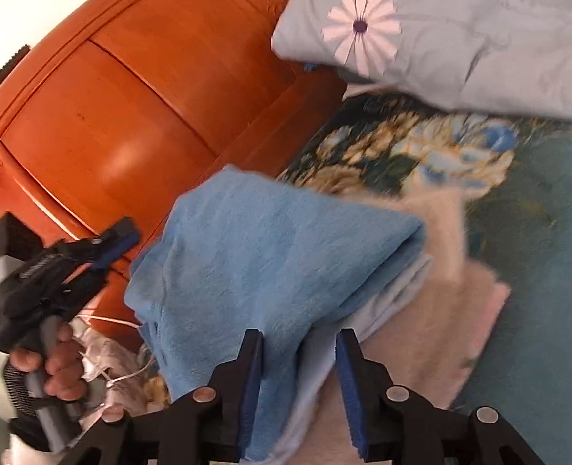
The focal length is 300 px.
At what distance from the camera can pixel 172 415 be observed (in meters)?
0.065

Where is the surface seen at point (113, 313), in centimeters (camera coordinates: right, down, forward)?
(-34.7, 15.4, 52.1)

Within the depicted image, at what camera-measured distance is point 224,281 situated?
0.183 m

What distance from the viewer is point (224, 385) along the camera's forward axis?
84mm

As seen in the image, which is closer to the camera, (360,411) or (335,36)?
(360,411)

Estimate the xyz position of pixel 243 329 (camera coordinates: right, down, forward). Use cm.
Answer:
(-2.3, 5.1, 15.3)

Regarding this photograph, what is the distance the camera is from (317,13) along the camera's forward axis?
1.460ft

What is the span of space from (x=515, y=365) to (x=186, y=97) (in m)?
0.630

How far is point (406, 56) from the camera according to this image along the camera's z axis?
0.398 metres

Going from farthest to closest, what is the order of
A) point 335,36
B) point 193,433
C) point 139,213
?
1. point 139,213
2. point 335,36
3. point 193,433

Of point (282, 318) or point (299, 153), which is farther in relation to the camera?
point (299, 153)

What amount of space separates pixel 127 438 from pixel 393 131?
1.754 feet

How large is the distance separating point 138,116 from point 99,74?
5.05 inches

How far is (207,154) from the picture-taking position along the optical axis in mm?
575

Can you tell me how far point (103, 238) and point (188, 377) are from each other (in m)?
0.179

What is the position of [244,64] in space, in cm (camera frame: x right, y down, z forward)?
(-8.8, -35.5, 56.7)

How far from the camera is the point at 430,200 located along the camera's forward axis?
15.7 centimetres

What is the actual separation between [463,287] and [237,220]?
15.3cm

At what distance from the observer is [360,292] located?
135mm

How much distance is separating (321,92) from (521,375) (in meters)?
0.683

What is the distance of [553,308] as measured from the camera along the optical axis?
169 mm

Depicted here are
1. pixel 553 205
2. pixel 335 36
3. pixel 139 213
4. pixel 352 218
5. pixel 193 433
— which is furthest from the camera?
pixel 139 213

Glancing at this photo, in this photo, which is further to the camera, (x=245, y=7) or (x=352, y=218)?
(x=245, y=7)
